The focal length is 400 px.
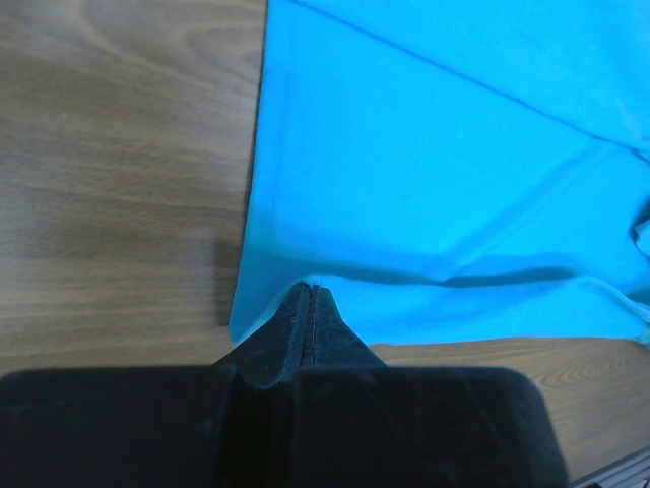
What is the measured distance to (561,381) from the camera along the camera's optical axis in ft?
1.346

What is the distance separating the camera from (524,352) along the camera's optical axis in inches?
13.89

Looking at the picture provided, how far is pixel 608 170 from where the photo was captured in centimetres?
31.5

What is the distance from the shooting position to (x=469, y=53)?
211 mm

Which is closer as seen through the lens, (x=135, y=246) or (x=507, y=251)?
(x=135, y=246)

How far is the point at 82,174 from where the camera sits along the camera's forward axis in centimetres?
14.9

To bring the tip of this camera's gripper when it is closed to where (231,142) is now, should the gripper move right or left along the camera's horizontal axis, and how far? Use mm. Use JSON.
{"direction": "left", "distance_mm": 36}

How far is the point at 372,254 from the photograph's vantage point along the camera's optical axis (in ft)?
0.748

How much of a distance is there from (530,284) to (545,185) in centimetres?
7.7

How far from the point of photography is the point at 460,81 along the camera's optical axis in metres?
0.219

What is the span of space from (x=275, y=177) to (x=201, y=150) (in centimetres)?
3.5

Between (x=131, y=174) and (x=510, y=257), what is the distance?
0.833ft

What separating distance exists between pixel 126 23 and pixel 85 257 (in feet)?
0.294

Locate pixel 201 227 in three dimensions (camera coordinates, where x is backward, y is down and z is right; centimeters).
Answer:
(-17.8, -1.0, -5.7)

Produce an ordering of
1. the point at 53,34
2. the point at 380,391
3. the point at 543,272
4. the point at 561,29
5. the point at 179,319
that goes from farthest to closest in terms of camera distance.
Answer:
the point at 543,272, the point at 561,29, the point at 179,319, the point at 53,34, the point at 380,391

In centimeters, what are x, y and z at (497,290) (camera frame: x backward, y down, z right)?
(-28.8, 2.9, 12.3)

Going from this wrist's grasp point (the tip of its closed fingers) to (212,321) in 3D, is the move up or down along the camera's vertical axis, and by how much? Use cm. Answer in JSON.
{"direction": "down", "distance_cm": 1.9}

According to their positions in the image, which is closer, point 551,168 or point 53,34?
point 53,34

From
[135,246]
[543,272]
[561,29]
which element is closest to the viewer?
[135,246]

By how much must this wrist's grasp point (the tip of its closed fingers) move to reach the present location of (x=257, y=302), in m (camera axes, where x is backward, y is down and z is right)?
(-0.054, 0.011, -0.030)

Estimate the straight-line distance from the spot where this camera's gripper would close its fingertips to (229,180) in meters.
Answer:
0.066

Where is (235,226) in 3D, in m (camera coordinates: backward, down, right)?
(-0.185, -0.011, -0.043)

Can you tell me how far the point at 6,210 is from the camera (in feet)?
0.464

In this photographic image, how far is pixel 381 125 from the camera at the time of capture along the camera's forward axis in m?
0.205

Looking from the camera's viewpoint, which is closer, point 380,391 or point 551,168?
point 380,391

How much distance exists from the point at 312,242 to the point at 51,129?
4.70 inches

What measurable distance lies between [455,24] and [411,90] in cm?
4.0
